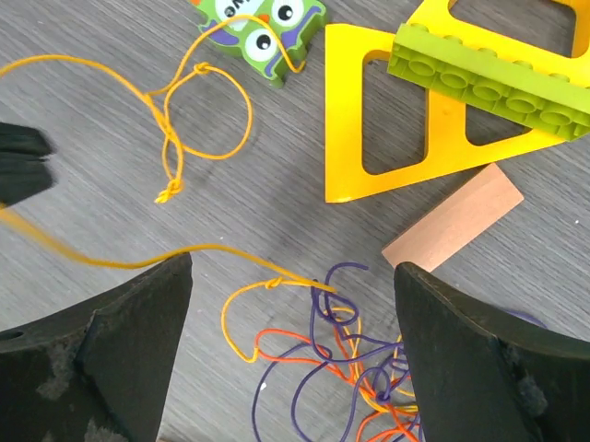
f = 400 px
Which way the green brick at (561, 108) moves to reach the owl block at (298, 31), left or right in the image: left.
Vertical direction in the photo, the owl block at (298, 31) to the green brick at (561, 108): down.
